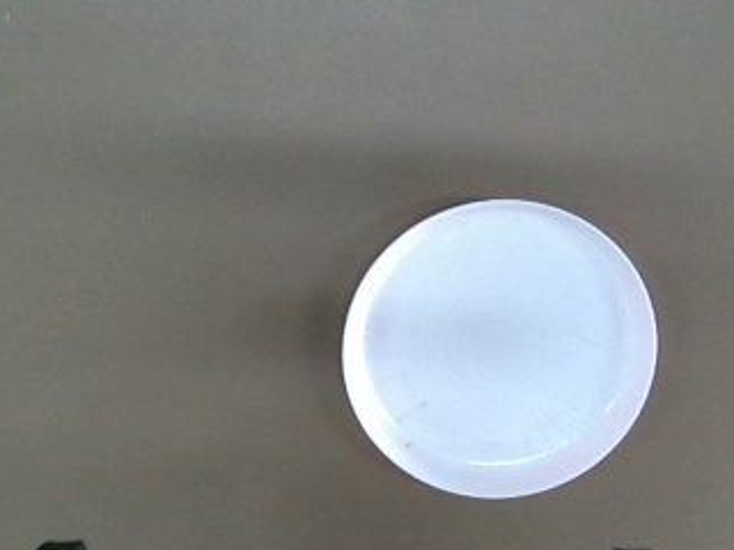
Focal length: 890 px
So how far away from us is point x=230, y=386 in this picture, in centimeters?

Maybe 54.6 cm.

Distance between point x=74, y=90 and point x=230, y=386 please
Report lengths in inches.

Approximately 7.6 in.

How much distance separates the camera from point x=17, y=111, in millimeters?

Somewhere near 505 mm.

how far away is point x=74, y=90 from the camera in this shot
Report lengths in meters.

It's roughly 0.501 m from the lens.

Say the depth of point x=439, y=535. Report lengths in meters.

It's roughly 0.569 m from the lens.

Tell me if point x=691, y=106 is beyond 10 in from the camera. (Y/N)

Y

